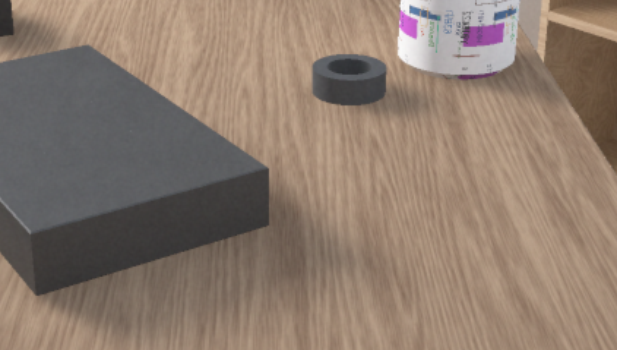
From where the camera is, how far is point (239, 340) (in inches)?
21.96

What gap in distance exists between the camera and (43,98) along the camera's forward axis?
2.384 ft

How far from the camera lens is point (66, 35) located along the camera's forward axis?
0.945 metres

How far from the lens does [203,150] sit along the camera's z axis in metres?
0.661

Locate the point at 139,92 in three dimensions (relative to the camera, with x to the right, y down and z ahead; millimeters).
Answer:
(-108, -52, 737)

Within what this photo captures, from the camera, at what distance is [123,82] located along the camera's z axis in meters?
0.753

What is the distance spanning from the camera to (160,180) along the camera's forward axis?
625 millimetres

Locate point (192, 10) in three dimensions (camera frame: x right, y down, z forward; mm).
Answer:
(-101, -142, 1006)

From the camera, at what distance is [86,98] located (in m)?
0.727

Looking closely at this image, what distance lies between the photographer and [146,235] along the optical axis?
0.613 m

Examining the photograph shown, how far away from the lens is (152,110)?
2.335 feet
